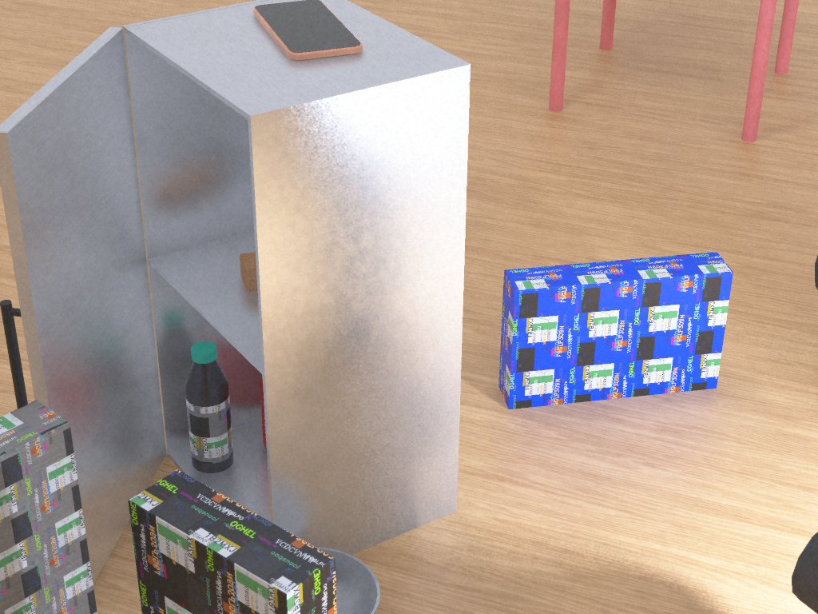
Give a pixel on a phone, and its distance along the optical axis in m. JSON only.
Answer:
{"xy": [307, 29], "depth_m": 1.414}

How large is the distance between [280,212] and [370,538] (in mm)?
452

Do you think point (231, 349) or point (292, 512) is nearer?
point (292, 512)

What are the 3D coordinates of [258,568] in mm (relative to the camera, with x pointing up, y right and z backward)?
(-209, -120, -1099)

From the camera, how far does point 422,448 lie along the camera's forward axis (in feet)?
5.10

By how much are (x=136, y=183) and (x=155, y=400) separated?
0.28m

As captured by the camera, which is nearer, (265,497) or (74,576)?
(74,576)

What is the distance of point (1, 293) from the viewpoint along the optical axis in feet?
6.80

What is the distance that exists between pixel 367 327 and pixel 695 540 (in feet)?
1.57

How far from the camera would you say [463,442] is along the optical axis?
175.5 centimetres

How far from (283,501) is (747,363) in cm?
76.8

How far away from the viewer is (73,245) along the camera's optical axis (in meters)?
1.37

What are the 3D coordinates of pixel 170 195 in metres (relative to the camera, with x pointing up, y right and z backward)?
(0.127, -0.271, -1.561)

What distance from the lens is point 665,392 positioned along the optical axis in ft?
6.07

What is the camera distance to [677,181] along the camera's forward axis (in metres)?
2.43

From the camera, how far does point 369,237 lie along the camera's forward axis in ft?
4.51

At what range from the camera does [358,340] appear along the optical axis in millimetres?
1428

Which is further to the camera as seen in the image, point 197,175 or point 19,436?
point 197,175
